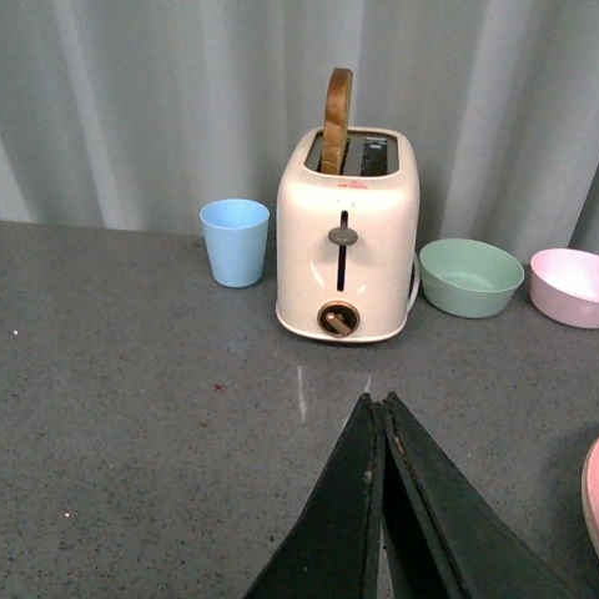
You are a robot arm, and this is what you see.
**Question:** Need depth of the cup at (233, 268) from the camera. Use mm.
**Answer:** approximately 569 mm

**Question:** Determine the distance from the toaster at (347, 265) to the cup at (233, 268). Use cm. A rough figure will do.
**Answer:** approximately 18 cm

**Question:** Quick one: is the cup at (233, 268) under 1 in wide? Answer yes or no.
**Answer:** no

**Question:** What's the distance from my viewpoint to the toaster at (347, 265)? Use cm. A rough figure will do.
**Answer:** approximately 44 cm

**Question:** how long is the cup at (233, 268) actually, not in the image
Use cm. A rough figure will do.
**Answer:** approximately 11 cm

